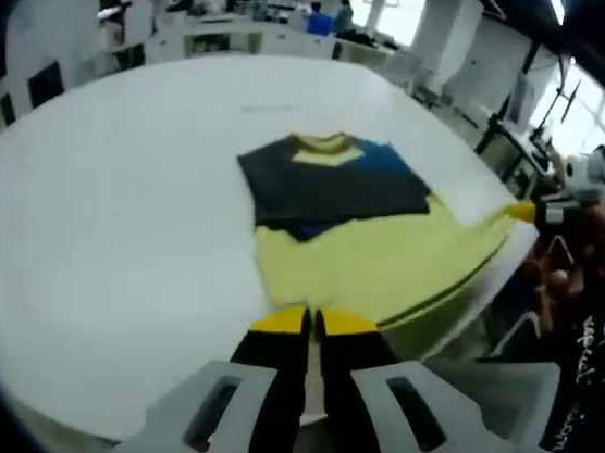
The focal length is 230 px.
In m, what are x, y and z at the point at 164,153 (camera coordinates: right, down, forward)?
(-0.248, -0.125, 0.346)

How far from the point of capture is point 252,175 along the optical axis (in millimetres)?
342

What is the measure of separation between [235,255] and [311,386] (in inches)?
6.61

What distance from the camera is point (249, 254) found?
0.268 meters

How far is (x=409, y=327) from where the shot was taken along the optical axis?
241 millimetres

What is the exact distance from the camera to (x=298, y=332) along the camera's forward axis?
0.292 ft

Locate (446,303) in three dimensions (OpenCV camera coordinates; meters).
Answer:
(0.200, 0.112, 0.267)

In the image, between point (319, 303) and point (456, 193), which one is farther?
point (456, 193)

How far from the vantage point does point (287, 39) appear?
170.8 cm

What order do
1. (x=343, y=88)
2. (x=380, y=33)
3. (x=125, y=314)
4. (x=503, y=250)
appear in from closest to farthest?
1. (x=125, y=314)
2. (x=503, y=250)
3. (x=343, y=88)
4. (x=380, y=33)

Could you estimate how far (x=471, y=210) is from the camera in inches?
15.90

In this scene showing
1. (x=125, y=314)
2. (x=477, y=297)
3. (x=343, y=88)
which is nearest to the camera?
(x=125, y=314)

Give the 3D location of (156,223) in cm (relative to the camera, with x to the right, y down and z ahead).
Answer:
(-19.6, -0.1, 26.5)

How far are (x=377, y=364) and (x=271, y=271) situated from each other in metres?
0.202

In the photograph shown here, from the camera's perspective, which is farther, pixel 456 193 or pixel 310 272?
pixel 456 193

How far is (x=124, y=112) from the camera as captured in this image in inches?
16.51

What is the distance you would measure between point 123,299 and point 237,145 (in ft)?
1.032

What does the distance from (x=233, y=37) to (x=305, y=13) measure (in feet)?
6.898

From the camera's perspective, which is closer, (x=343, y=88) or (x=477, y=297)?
(x=477, y=297)

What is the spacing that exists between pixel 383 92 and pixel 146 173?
0.854 meters

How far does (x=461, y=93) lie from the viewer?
2.950 meters

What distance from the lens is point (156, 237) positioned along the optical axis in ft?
0.831

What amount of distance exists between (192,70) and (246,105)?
0.419 metres
